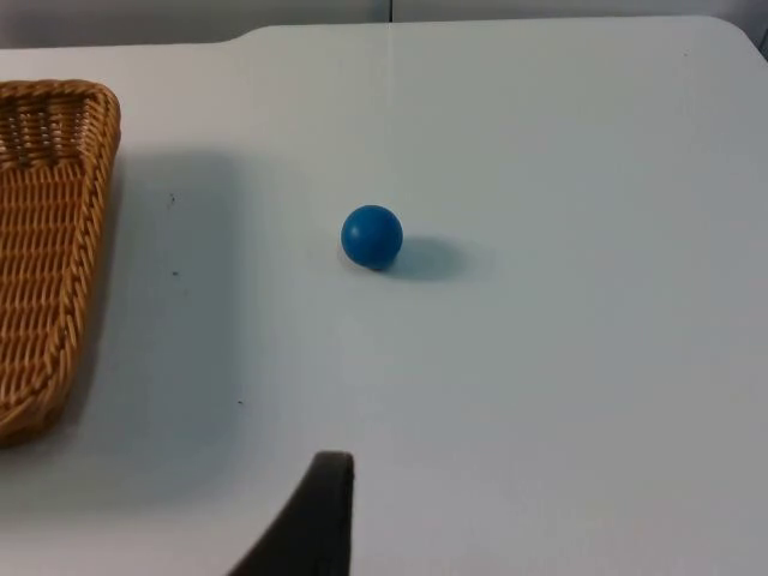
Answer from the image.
Input: width check, the ball vs 3 centimeters: is it wider
True or false?
Output: true
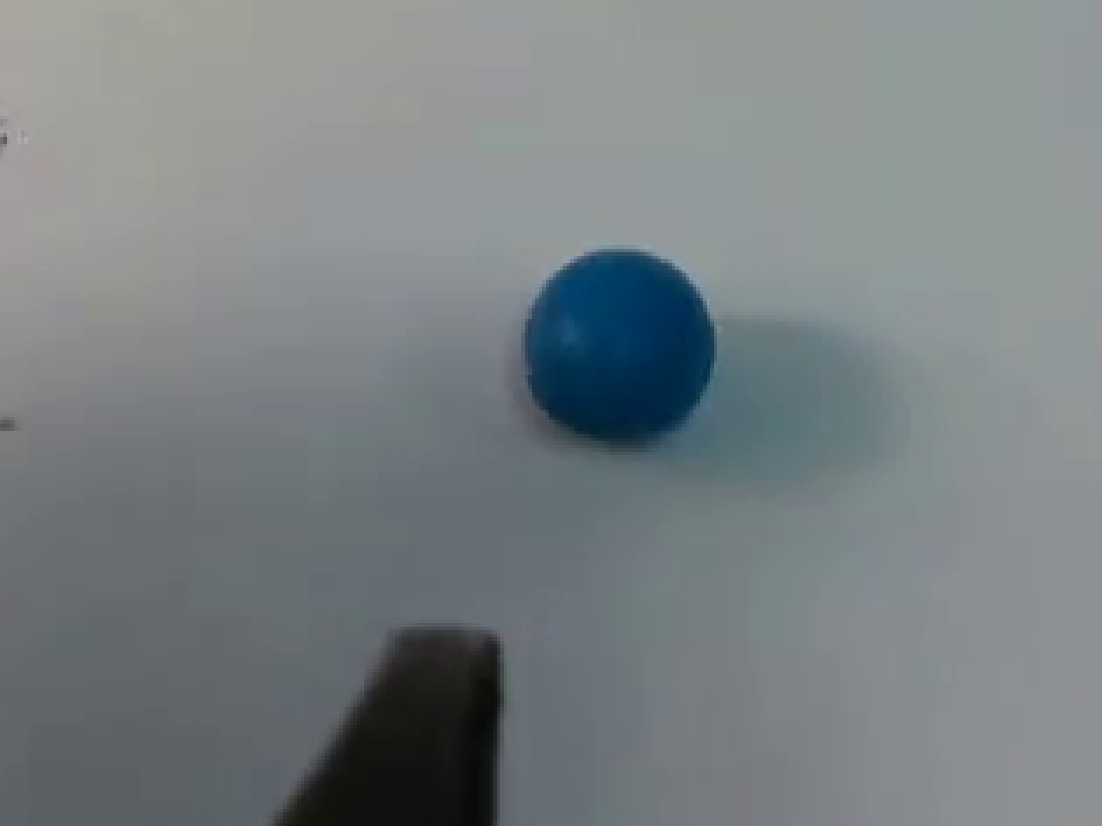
Input: width check, the small blue ball vs 9 centimeters: is it wider
True or false?
Output: false
